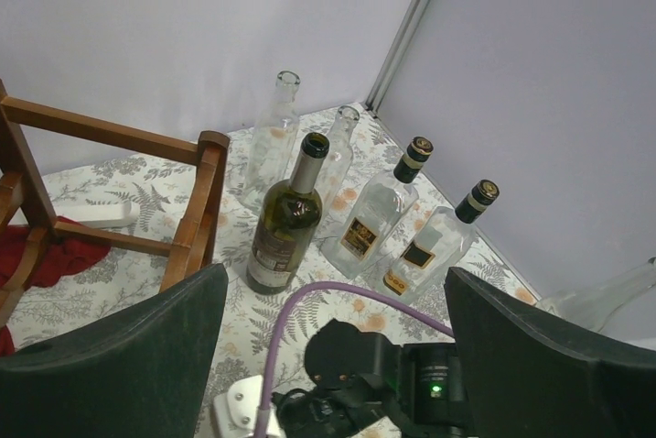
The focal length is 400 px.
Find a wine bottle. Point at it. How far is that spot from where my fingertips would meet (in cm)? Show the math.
Where the fingertips would meet: at (337, 273), depth ≈ 14.9 cm
Wine bottle: at (291, 213), depth ≈ 45.8 cm
Ahead = object depth − fingertip depth = 45.8 − 14.9 = 30.9 cm
Right of the fingertips ≈ -5.8 cm
Down from the fingertips ≈ -3.2 cm
Total distance = √(ahead² + right² + down²) = √(30.9² + (-5.8)² + (-3.2)²) = 31.6 cm
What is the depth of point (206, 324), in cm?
12.5
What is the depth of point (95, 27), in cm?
49.1
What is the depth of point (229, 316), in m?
0.56
